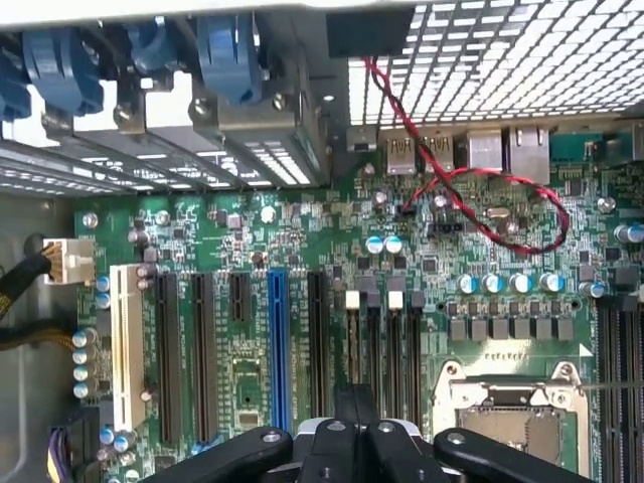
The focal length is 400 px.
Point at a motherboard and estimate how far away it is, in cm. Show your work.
Pixel: (235, 306)
Edge pixels: (78, 309), (631, 307)
Size in the image = √((631 − 78)² + (309 − 307)²) = 553 px
True size ≈ 28.0 cm
Distance from the camera = focal length × true size ÷ size in the image = 400 × 28.0 ÷ 553 = 20.3 cm
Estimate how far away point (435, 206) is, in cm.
19.6
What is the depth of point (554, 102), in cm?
14.6
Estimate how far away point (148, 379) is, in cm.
21.7
